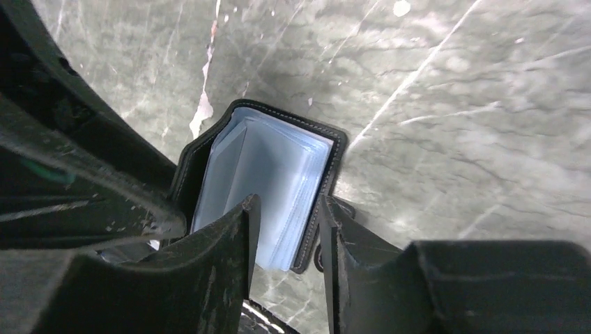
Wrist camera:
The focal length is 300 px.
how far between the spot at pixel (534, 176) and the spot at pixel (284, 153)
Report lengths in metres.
Approximately 0.131 m.

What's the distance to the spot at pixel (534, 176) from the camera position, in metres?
Approximately 0.141 m.

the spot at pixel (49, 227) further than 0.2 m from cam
No.

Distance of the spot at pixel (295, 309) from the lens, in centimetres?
Approximately 22.2 cm.

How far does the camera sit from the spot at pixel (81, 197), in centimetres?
Approximately 12.0 cm.

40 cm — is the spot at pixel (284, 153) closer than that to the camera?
Yes.

